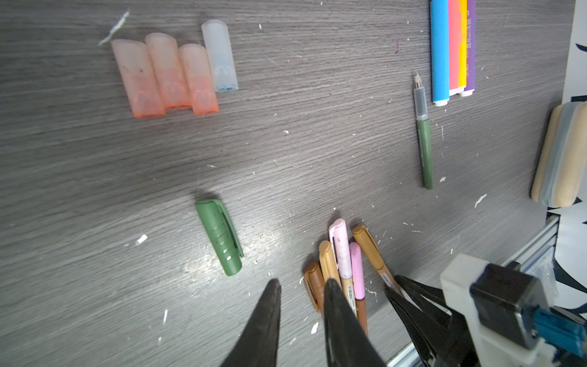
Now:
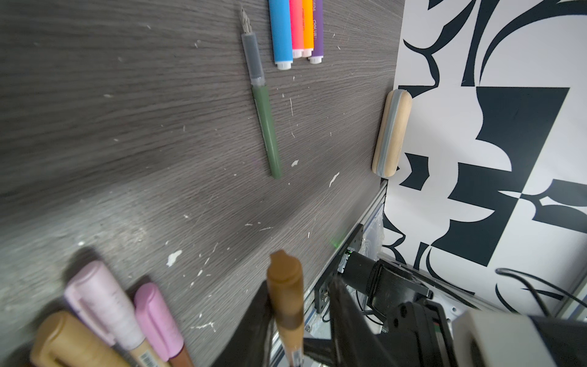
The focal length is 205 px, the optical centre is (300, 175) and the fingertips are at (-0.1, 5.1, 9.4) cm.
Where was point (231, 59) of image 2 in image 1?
[406, 106]
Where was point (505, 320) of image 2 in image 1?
out of view
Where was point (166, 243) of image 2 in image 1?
[362, 221]
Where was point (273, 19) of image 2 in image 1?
[435, 73]
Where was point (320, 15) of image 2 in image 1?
[473, 57]
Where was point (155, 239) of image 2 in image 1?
[358, 216]
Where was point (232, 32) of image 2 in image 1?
[408, 89]
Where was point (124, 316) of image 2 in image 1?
[346, 256]
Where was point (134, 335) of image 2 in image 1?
[348, 271]
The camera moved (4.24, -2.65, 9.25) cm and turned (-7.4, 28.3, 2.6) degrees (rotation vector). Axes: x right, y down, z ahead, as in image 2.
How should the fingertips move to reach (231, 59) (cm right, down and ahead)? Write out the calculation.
In image 1: (406, 106)
Lens distortion: small
With the camera's turn undone = (406, 106) rotated by (7.4, -28.3, -2.6) degrees = (295, 82)
Parallax in x = 295 - 231 = 64 px
Pixels from centre = 295 - 300 = -5 px
Depth = (focal length * move right - pixels from centre * move ahead) / parallax = (205 * 4.24 - (-5) * 9.25) / 64 = (869.2 - (-46.25)) / 64 = 915.45 / 64 = 14.3 cm
Right of the camera: about -4.9 cm
Down from the camera: about -7.5 cm
From the fingertips = (right, down, depth) - fingertips = (-4.9, -7.5, 14.3) - (-0.1, 5.1, 9.4) = (-4.8, -12.6, 4.9) cm
Would the fingertips close on that exact spot? no
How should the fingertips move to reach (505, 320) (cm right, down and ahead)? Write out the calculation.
In image 1: out of view, so can't triangulate
Depth by eye: about 7.8 cm
Right of the camera: about 7.8 cm
Down from the camera: about 5.2 cm
From the fingertips = (right, down, depth) - fingertips = (7.8, 5.2, 7.8) - (-0.1, 5.1, 9.4) = (7.9, 0.1, -1.6) cm
Would the fingertips close on that exact spot? no
